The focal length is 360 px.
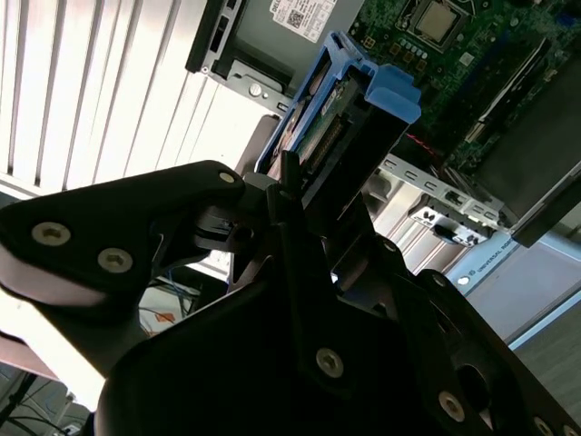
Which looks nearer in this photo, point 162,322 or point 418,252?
point 418,252

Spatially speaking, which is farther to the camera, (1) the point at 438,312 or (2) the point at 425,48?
(2) the point at 425,48

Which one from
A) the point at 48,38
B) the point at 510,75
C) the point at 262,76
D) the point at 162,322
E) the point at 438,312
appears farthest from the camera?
the point at 162,322

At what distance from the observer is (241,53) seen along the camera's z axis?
28.1 centimetres

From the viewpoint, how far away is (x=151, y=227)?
84 millimetres

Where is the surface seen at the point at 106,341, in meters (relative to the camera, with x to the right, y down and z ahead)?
(-0.034, 0.024, 0.067)

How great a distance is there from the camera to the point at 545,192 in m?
0.331

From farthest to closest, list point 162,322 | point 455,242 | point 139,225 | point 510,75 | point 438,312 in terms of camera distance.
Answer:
point 162,322 → point 455,242 → point 510,75 → point 438,312 → point 139,225

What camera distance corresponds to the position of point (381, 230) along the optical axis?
554 mm

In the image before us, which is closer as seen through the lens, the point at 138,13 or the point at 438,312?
the point at 438,312

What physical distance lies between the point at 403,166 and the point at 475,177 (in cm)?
21.0

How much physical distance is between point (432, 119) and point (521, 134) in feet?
0.335

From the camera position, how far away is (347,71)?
0.467ft

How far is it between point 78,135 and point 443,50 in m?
0.483

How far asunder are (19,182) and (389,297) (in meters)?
0.627

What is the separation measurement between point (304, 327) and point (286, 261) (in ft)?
0.063

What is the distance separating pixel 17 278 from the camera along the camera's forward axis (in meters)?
0.065

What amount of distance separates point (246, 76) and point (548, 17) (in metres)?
0.342

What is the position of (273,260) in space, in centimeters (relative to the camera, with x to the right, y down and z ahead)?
(-0.4, 1.1, 9.3)

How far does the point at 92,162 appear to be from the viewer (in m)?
0.518

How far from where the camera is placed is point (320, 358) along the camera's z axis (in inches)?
2.64

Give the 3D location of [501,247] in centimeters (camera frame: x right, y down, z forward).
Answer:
(30.4, 4.5, 51.1)

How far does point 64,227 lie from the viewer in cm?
7.1
